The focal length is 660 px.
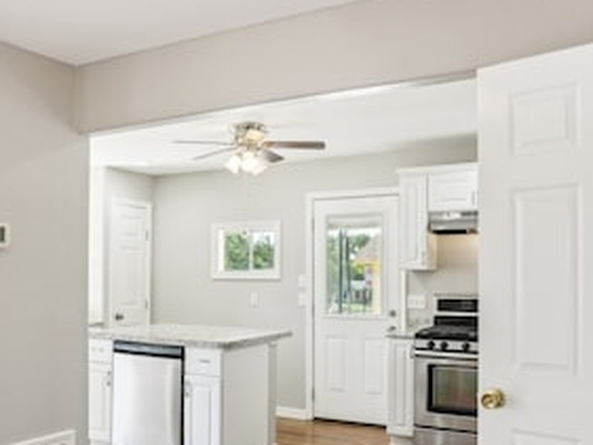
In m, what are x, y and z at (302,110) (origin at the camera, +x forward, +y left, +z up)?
(4.65, -0.03, 0.76)

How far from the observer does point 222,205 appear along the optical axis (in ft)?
22.2

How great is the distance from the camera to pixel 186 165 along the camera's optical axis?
6.52 m

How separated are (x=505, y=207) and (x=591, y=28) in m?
0.67

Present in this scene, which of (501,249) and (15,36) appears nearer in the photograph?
(501,249)

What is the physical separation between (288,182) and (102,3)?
3875 millimetres

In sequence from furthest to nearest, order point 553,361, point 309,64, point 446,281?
point 446,281
point 309,64
point 553,361

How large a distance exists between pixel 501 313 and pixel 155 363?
111 inches

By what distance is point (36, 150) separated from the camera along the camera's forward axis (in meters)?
3.18

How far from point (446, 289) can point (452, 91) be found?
2.13 metres

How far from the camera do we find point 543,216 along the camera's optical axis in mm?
2209

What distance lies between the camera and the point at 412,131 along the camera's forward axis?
5317mm

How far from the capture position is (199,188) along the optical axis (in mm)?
6886

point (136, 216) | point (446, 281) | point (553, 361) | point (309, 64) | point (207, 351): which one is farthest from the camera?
point (136, 216)

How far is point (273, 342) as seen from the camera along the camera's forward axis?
486 cm

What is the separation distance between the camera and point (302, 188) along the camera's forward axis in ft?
21.0

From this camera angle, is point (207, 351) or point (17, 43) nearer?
point (17, 43)

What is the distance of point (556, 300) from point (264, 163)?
2753 millimetres

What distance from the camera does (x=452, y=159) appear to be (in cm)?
586

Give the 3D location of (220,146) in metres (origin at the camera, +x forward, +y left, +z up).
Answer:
(5.76, 0.68, 0.65)

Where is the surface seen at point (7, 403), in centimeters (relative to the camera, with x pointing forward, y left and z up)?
(294, 137, -86)

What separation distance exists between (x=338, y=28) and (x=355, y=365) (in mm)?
3925

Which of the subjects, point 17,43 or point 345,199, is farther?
point 345,199
